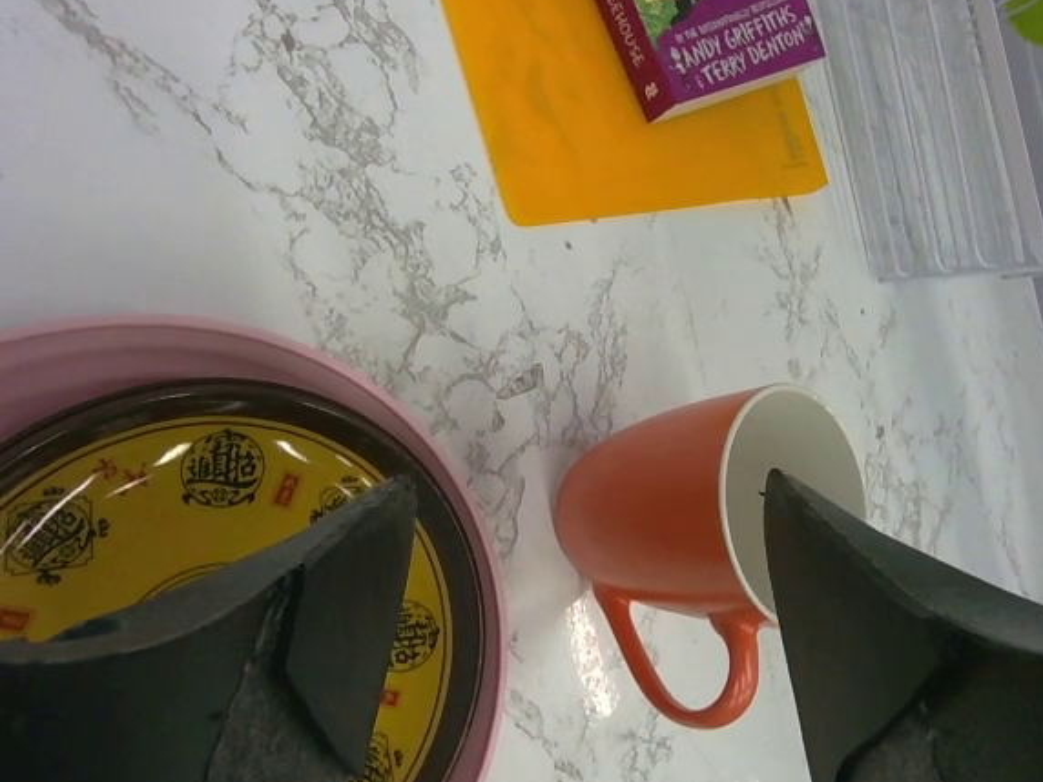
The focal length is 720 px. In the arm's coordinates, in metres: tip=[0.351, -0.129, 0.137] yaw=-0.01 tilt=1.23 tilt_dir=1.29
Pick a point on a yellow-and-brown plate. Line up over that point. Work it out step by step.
Yellow-and-brown plate: pixel (148, 487)
Where the gripper would land: (365, 532)
Error right in the picture ~ -0.069 m
Error up in the picture ~ 0.007 m
Picture right, in the arm's axes = (cos(yaw), sin(yaw)) = (cos(-0.01), sin(-0.01)) = (1.000, -0.010)
Picture up, in the arm's axes = (-sin(yaw), cos(yaw)) = (0.010, 1.000)
Move = error right * picture right + error up * picture up = -0.069 * (1.000, -0.010) + 0.007 * (0.010, 1.000) = (-0.069, 0.008) m
New position = tip + move = (0.351, -0.129) + (-0.069, 0.008) = (0.282, -0.121) m
Length of the move = sqrt((-0.069)**2 + 0.008**2) = 0.069 m
Lined up before the move (within 0.02 m)? 0.069 >= 0.02, so no
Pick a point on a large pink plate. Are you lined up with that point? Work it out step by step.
Large pink plate: pixel (59, 365)
Where the gripper would land: (365, 532)
Error right in the picture ~ -0.093 m
Error up in the picture ~ 0.036 m
Picture right, in the arm's axes = (cos(yaw), sin(yaw)) = (cos(-0.01), sin(-0.01)) = (1.000, -0.010)
Picture up, in the arm's axes = (-sin(yaw), cos(yaw)) = (0.010, 1.000)
Move = error right * picture right + error up * picture up = -0.093 * (1.000, -0.010) + 0.036 * (0.010, 1.000) = (-0.093, 0.037) m
New position = tip + move = (0.351, -0.129) + (-0.093, 0.037) = (0.258, -0.092) m
Length of the move = sqrt((-0.093)**2 + 0.037**2) = 0.100 m
Lined up (within 0.02 m)? 0.100 >= 0.02, so no
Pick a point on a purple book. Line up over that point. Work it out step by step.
Purple book: pixel (702, 31)
Where the gripper would land: (365, 532)
Error right in the picture ~ 0.142 m
Error up in the picture ~ 0.260 m
Picture right, in the arm's axes = (cos(yaw), sin(yaw)) = (cos(-0.01), sin(-0.01)) = (1.000, -0.010)
Picture up, in the arm's axes = (-sin(yaw), cos(yaw)) = (0.010, 1.000)
Move = error right * picture right + error up * picture up = 0.142 * (1.000, -0.010) + 0.260 * (0.010, 1.000) = (0.145, 0.259) m
New position = tip + move = (0.351, -0.129) + (0.145, 0.259) = (0.496, 0.130) m
Length of the move = sqrt(0.145**2 + 0.259**2) = 0.297 m
Lined up before the move (within 0.02 m)? 0.297 >= 0.02, so no
